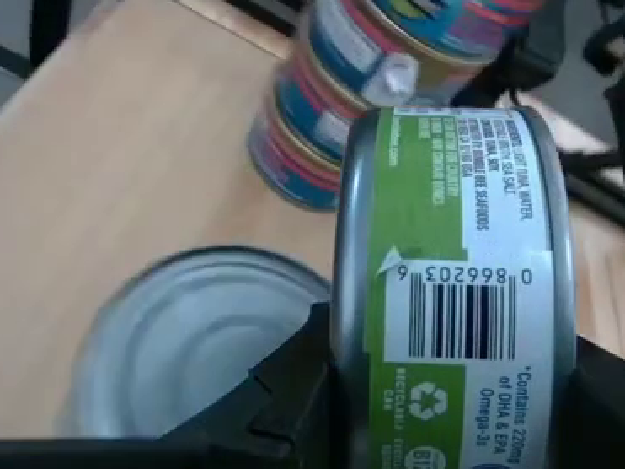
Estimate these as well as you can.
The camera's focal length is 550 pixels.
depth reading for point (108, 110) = 0.29 m.
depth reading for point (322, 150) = 0.27 m.
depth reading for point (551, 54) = 0.57 m.
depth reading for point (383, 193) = 0.08 m.
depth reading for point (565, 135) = 0.82 m.
